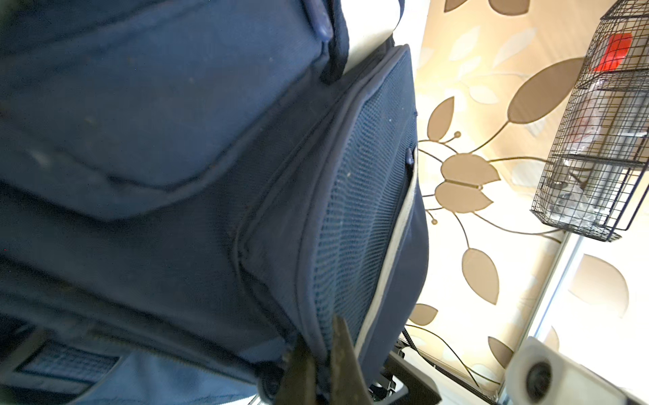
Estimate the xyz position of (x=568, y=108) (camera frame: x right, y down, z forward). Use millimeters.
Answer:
(485, -174, 447)

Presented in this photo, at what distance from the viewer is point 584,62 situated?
438 millimetres

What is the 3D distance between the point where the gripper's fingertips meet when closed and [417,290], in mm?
136

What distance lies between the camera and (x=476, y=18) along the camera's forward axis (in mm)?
539

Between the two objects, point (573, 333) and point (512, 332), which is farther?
point (512, 332)

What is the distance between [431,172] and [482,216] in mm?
167

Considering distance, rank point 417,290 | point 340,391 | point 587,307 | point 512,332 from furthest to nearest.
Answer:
point 512,332 → point 587,307 → point 417,290 → point 340,391

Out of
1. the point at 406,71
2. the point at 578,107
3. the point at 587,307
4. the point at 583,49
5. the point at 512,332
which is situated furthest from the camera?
the point at 512,332

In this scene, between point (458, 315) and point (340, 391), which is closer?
point (340, 391)

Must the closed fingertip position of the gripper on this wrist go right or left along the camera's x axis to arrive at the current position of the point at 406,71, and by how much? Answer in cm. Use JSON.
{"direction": "right", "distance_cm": 5.2}

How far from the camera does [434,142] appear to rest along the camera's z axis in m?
0.628

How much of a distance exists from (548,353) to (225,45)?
191mm

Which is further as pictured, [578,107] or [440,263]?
[440,263]

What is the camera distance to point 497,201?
22.55 inches

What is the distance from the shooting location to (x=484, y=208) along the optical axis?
23.21 inches

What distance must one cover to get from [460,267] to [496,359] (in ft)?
0.831

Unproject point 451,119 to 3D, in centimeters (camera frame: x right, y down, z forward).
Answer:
(33.8, -20.5, 60.0)

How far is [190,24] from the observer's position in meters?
0.060

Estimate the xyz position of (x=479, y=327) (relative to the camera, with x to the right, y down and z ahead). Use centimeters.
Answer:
(43.9, 33.2, 63.8)

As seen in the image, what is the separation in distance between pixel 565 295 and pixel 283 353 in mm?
727

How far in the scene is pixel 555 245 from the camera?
1.723 feet

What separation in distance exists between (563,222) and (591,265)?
20.5cm

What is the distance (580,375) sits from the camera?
102 mm

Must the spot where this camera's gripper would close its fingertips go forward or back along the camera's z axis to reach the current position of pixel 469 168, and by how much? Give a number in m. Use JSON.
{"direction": "forward", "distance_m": 0.501}

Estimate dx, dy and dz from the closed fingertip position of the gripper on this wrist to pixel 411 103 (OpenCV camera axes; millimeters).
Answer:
(65, -119, 71)

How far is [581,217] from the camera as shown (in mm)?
380

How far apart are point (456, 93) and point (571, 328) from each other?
592mm
